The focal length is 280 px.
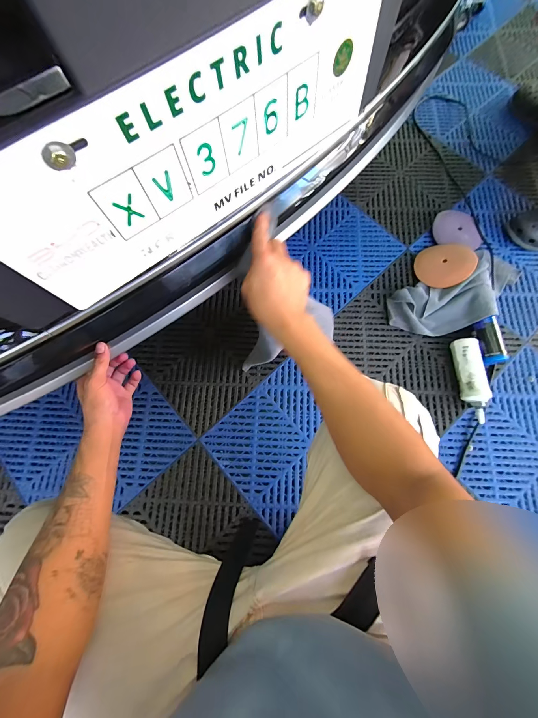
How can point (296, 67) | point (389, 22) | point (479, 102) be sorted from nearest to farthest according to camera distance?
point (296, 67) → point (389, 22) → point (479, 102)

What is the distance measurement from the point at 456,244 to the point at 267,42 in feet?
2.603

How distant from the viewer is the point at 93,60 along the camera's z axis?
6.34 inches

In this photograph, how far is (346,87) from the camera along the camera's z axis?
0.955 feet

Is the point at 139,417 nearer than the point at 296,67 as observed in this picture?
No

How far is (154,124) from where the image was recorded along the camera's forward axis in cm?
19.9

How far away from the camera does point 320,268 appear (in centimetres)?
83.2

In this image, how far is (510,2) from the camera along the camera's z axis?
1148 millimetres

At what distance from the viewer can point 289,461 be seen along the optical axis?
69.8 cm

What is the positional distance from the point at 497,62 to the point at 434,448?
1541 mm

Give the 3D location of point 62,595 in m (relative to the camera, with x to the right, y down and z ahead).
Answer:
(-0.203, 0.232, 0.286)

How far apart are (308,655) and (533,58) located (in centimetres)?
186.3

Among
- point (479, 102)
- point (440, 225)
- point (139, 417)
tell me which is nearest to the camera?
point (139, 417)

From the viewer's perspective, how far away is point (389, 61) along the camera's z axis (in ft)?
1.776

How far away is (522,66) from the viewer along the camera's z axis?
1.019 metres

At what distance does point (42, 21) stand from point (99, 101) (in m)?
0.037

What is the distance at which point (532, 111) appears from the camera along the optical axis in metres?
0.922

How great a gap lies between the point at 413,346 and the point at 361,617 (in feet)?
2.006

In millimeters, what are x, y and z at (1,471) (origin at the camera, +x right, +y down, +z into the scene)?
(-690, 289, 741)

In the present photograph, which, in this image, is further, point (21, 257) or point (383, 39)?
point (383, 39)

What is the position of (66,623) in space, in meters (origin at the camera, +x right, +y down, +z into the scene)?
(-0.195, 0.255, 0.281)

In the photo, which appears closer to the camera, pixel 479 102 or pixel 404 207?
pixel 404 207

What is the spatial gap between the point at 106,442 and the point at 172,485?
0.378 m
